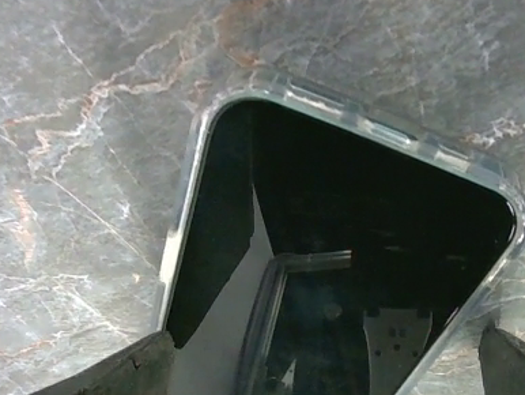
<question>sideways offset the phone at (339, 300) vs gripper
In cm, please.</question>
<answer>right by 0.3</answer>
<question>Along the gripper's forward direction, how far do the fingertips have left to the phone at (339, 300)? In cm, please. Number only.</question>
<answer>0.5</answer>
